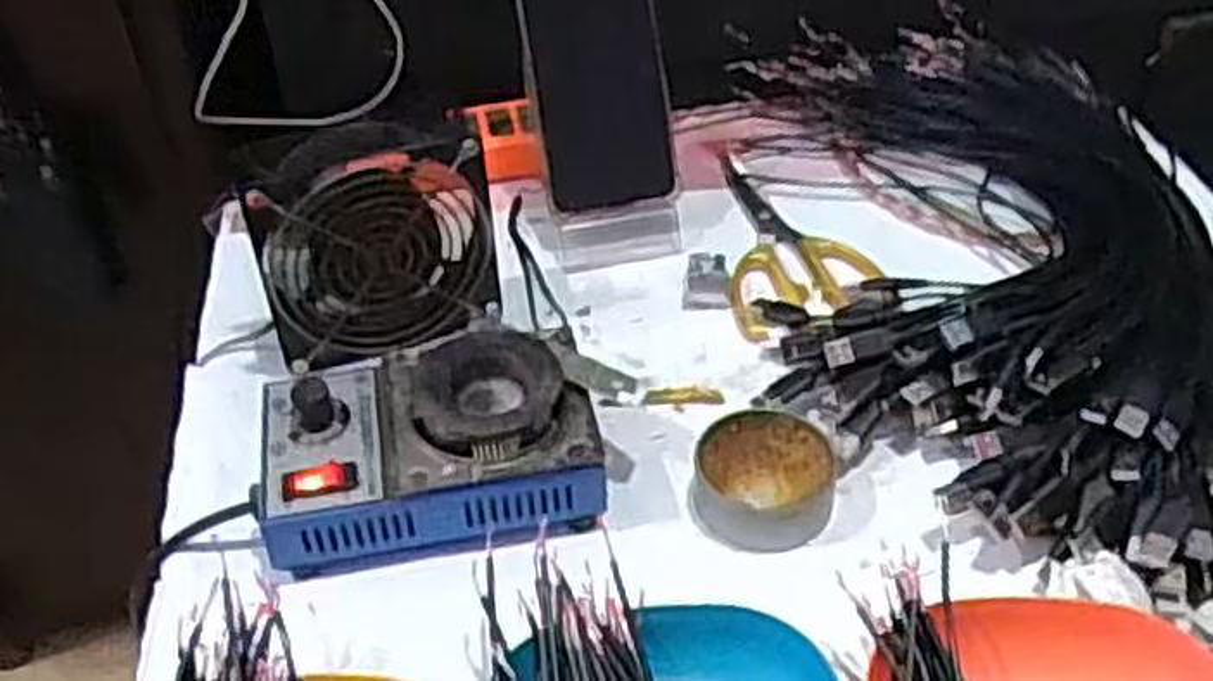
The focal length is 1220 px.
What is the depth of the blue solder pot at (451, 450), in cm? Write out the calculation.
Endpoints: (256, 486), (598, 423)
Actual span ≈ 15.9 cm
Span in the image = √((598 - 256)² + (486 - 423)²) = 348 px
Distance = focal length · actual span / span in the image = 1220 · 15.9 / 348 = 55.7 cm
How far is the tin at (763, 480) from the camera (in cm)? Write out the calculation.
Endpoints: (689, 484), (836, 484)
Actual span ≈ 6.8 cm
Span in the image = 836 - 689 = 147 px
Distance = focal length · actual span / span in the image = 1220 · 6.8 / 147 = 56.4 cm
